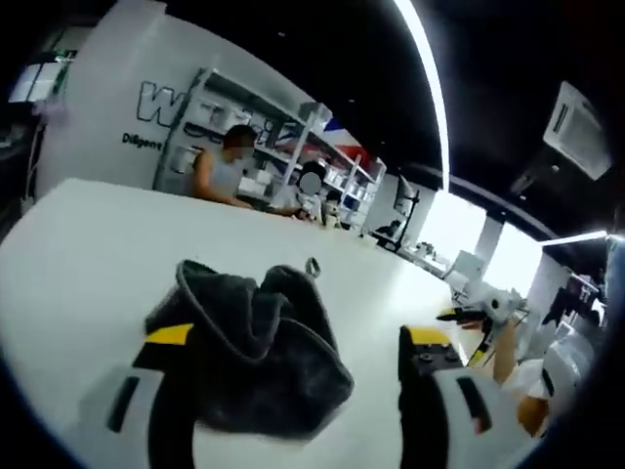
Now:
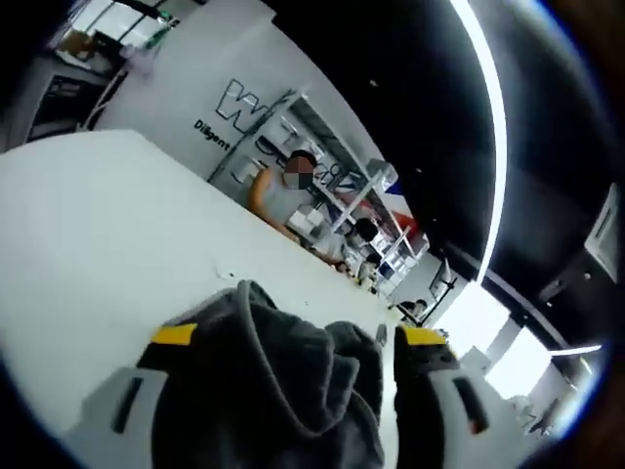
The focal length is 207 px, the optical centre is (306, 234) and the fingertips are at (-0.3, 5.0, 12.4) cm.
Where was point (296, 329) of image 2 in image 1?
[225, 284]
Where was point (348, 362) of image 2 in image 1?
[273, 298]
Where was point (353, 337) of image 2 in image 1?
[283, 275]
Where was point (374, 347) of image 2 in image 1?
[306, 279]
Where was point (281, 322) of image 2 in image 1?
[213, 282]
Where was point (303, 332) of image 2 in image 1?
[230, 285]
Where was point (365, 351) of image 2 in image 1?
[298, 284]
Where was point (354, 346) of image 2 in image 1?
[286, 282]
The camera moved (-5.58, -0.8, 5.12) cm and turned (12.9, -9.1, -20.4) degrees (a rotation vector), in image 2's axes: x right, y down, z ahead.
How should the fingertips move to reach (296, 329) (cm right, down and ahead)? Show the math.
In image 1: (225, 284)
Lens distortion: too large to triangulate
Depth by eye ≈ 13.4 cm
Right of the camera ≈ -0.7 cm
Down from the camera ≈ 6.7 cm
Offset = (right, down, depth) − fingertips = (-0.7, 6.7, 13.4) − (-0.3, 5.0, 12.4) = (-0.4, 1.7, 1.0) cm
Between the fingers? maybe
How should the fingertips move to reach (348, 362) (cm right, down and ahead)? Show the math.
In image 1: (273, 298)
Lens distortion: too large to triangulate
Depth by eye ≈ 13.1 cm
Right of the camera ≈ 3.1 cm
Down from the camera ≈ 9.6 cm
Offset = (right, down, depth) − fingertips = (3.1, 9.6, 13.1) − (-0.3, 5.0, 12.4) = (3.4, 4.6, 0.7) cm
Between the fingers? no
